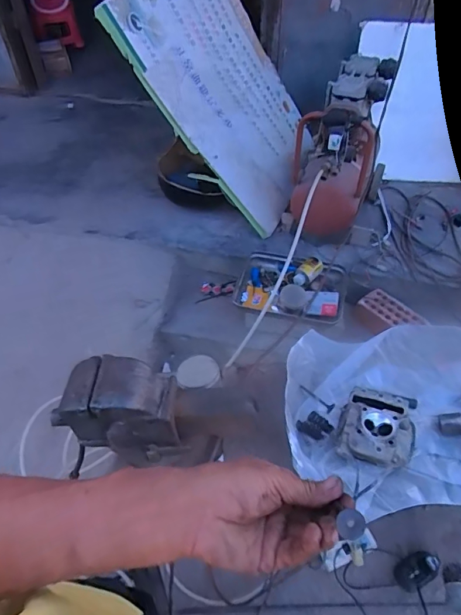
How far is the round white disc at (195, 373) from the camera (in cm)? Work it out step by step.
Endpoints: (175, 373), (220, 373)
Real span ≈ 9.0 cm
Apparent span = 220 − 175 = 45 px
Focal length ≈ 430 px
Depth = focal length × real span / apparent span = 430 × 9.0 / 45 = 86.0 cm
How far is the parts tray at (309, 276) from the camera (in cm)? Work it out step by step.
Endpoints: (239, 279), (345, 294)
Real span ≈ 36.5 cm
Apparent span = √((345 − 239)² + (294 − 279)²) = 107 px
Depth = focal length × real span / apparent span = 430 × 36.5 / 107 = 146.7 cm
